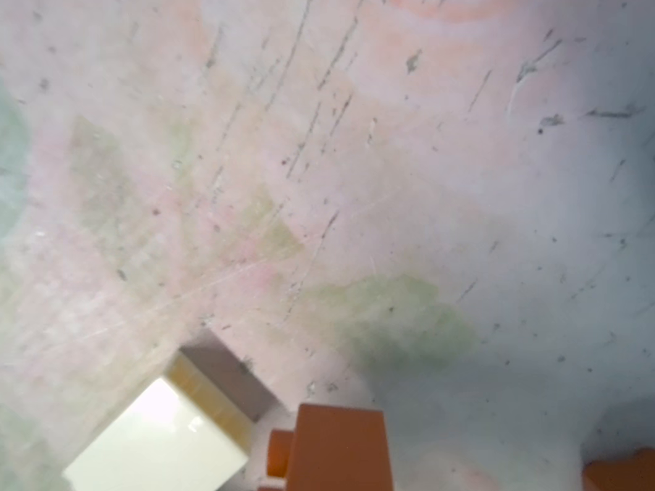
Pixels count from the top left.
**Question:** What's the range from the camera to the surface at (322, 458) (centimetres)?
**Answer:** about 7.8 centimetres

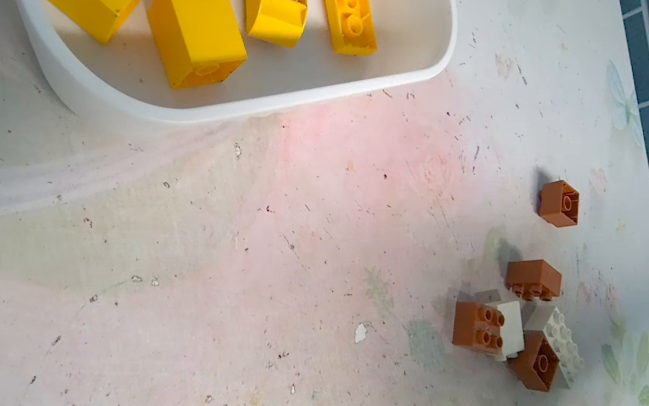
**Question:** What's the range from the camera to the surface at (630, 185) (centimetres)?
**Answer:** about 60.7 centimetres

